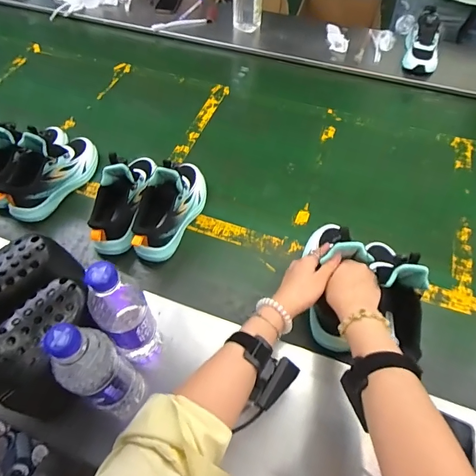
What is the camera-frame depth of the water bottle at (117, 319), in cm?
48.1
